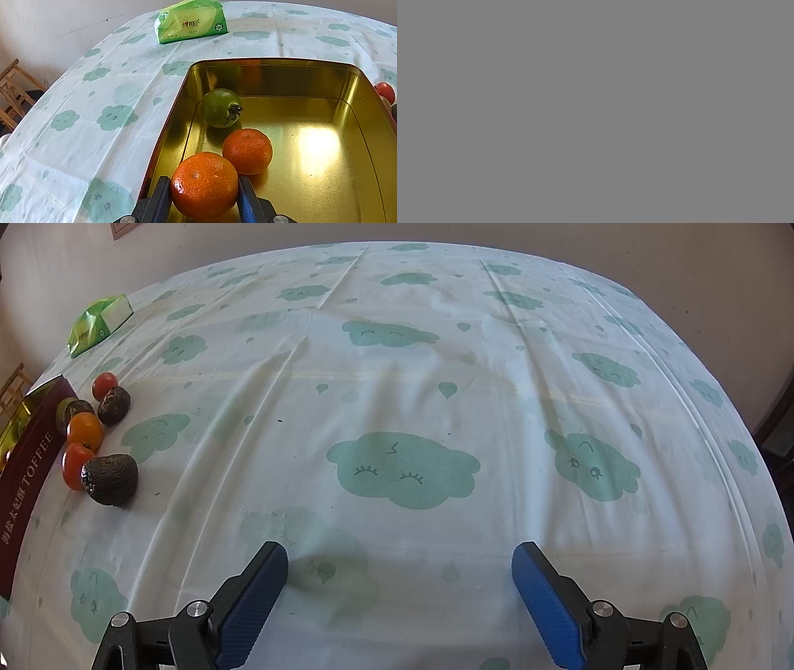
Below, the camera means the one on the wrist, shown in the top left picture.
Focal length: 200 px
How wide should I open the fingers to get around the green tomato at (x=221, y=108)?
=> Around 3.5 centimeters, I'd say.
